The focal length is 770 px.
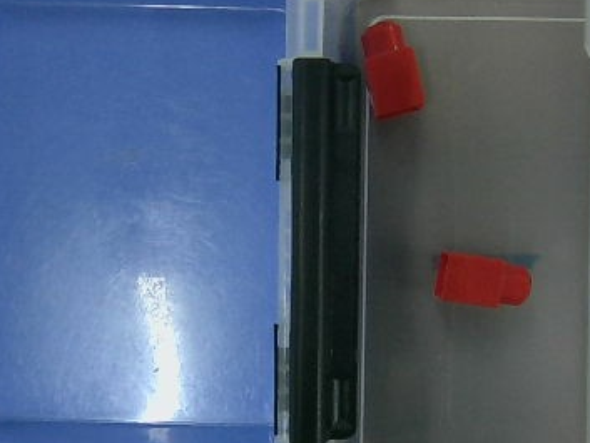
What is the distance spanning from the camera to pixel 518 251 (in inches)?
20.63

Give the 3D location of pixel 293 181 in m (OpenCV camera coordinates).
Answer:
(-0.001, -0.018, 0.358)

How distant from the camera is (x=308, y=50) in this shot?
359 millimetres

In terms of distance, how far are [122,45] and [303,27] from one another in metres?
0.210

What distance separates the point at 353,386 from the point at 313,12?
176 mm

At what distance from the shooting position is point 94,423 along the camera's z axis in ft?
1.751

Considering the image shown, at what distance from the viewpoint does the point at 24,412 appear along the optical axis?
53.6 centimetres

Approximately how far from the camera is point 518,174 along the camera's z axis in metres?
0.523

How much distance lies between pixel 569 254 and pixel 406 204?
0.381ft

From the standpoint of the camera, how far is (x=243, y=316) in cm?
53.0

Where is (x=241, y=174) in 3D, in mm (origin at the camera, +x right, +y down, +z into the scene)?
(-36, -32, 529)

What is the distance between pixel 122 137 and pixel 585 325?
0.341m

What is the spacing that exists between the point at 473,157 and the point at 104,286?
0.875 ft

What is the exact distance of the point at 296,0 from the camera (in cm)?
36.4

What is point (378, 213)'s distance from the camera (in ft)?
1.724

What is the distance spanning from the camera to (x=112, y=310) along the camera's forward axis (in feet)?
1.746

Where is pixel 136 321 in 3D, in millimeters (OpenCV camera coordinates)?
(-109, 69, 532)

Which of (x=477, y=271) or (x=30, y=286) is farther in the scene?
(x=30, y=286)

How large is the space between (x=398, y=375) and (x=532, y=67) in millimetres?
227

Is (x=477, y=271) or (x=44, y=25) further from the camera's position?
(x=44, y=25)
